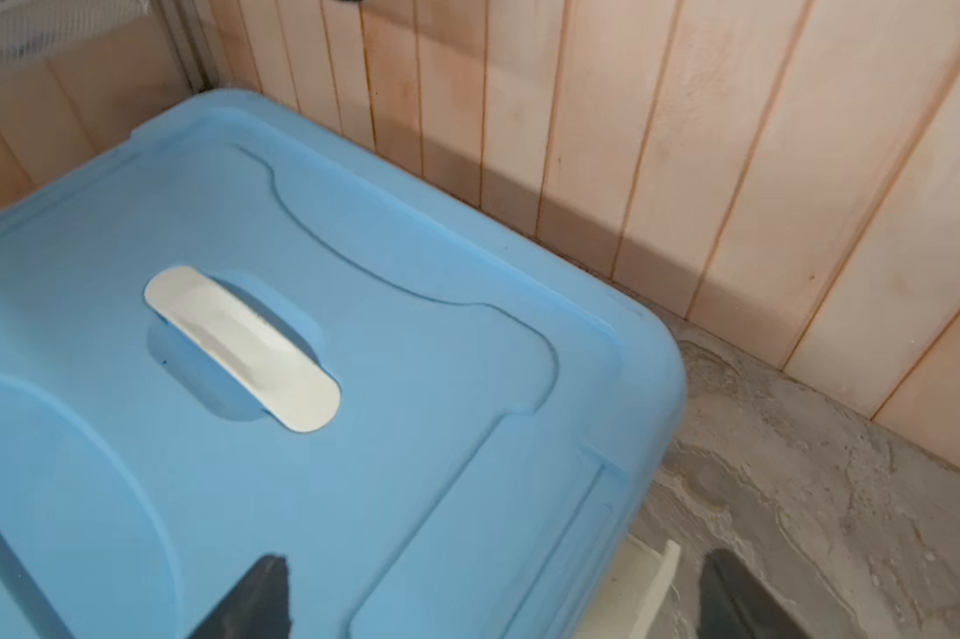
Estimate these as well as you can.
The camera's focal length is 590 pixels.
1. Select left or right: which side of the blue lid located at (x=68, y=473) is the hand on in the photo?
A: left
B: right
B: right
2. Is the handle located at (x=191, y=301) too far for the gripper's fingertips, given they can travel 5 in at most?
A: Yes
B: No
A: Yes
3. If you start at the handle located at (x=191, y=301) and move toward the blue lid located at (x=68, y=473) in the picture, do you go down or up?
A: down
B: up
A: down
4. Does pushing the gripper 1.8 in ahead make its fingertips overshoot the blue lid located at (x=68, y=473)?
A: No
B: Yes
A: No
